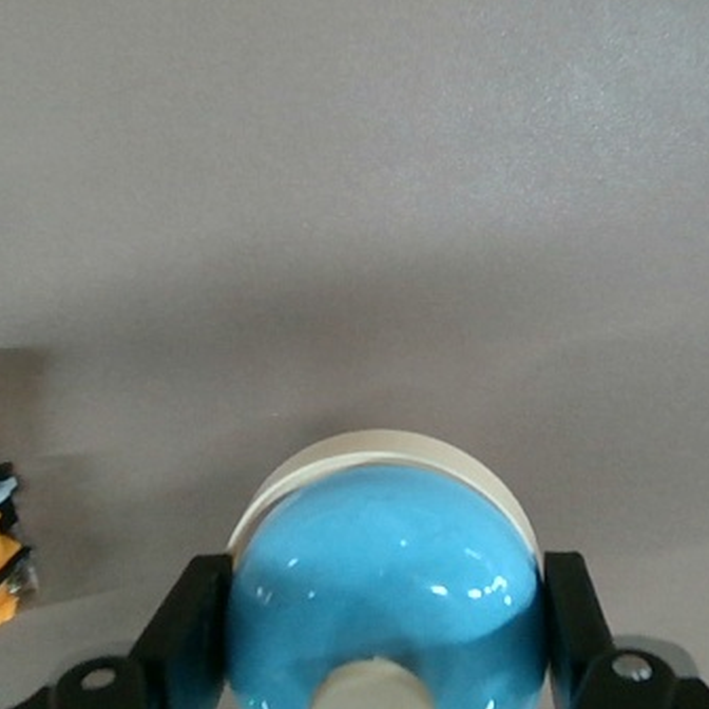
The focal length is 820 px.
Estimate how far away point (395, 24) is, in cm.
22.5
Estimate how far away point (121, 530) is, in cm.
24.2
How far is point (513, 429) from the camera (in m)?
0.238
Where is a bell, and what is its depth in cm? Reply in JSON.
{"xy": [382, 636], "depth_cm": 12.9}
